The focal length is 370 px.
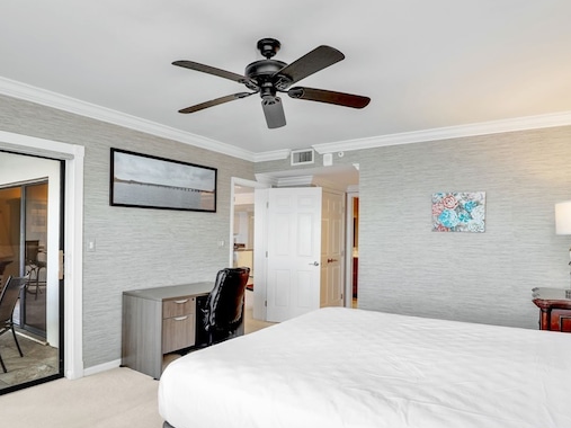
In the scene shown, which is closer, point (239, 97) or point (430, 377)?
point (430, 377)

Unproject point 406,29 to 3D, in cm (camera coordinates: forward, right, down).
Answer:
(216, 70, -106)

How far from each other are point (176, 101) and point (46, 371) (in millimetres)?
2725

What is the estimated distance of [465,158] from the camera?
3929 mm

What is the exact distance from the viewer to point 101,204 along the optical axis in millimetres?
3691

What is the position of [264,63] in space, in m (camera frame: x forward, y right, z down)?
(2.17, -0.12, -0.86)

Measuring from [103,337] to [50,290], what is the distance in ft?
2.15

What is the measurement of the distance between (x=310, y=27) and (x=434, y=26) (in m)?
0.71

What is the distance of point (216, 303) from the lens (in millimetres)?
3495

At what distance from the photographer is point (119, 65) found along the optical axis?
2.73 metres

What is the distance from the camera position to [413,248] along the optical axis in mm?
4167

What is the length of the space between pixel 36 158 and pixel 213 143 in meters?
1.90

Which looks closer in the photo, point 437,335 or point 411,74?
point 437,335

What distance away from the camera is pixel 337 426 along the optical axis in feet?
4.17

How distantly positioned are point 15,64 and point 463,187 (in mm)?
4083

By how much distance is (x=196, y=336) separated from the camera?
389 cm

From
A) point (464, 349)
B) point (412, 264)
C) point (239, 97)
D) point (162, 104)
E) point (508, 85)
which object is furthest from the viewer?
point (412, 264)

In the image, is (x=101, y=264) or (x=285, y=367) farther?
(x=101, y=264)

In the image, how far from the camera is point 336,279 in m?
6.03

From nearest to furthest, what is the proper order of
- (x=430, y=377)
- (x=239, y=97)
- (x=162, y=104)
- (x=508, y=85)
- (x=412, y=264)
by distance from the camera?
(x=430, y=377)
(x=239, y=97)
(x=508, y=85)
(x=162, y=104)
(x=412, y=264)

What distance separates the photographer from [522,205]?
3.61 metres

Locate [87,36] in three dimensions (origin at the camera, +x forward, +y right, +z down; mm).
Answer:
(2356, -1190, -1064)

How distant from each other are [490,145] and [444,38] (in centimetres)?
200
